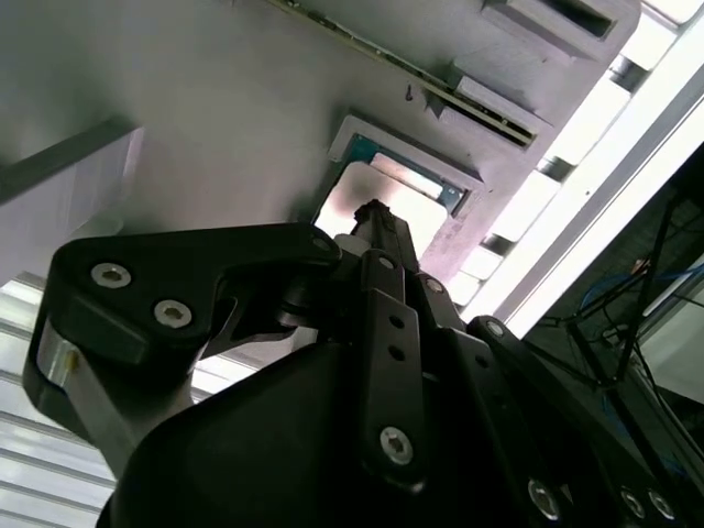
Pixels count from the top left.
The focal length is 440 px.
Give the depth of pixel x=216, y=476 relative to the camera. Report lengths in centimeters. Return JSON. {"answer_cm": 5.7}
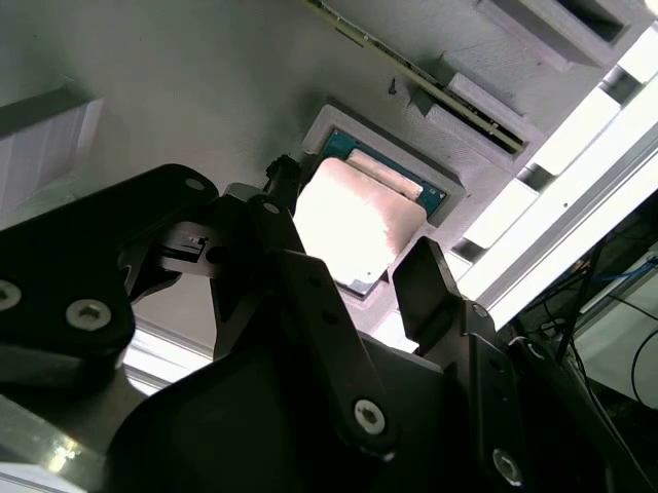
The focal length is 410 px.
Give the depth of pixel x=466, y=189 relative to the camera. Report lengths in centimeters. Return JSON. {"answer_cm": 15.4}
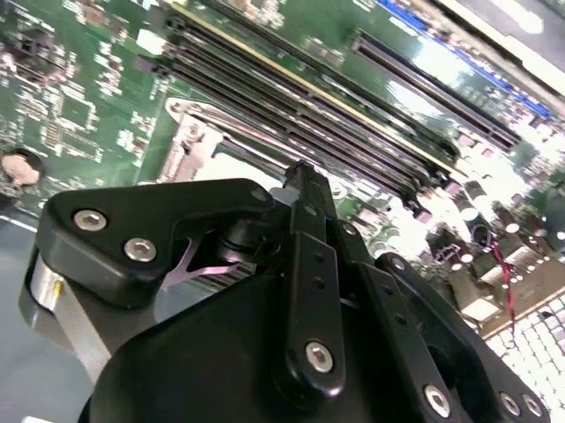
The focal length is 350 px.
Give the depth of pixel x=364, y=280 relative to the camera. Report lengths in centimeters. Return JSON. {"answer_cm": 9.6}
